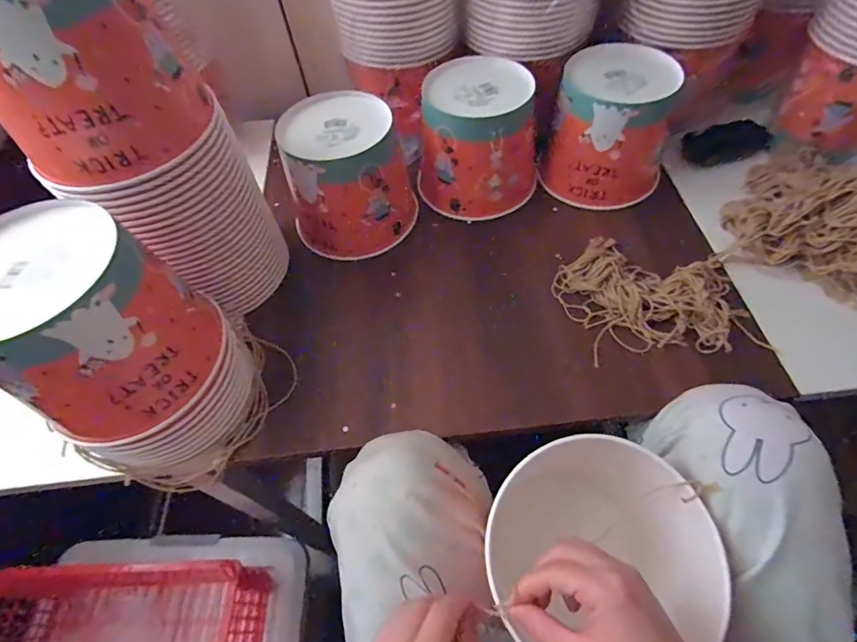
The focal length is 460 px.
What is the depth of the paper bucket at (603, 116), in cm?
56.9
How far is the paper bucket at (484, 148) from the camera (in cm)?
58.1
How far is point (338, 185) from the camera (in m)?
0.487
